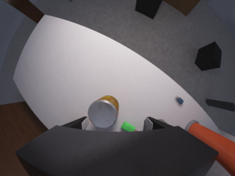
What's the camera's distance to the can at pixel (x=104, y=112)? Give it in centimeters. ~21 centimeters
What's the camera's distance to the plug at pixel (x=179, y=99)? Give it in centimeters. ~29 centimeters
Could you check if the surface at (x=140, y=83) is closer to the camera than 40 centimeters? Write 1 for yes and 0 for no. 1
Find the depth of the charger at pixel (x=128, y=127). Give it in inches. ~12 inches
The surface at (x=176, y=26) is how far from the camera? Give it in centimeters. ~115 centimeters
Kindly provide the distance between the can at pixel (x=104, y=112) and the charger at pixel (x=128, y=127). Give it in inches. ~5 inches
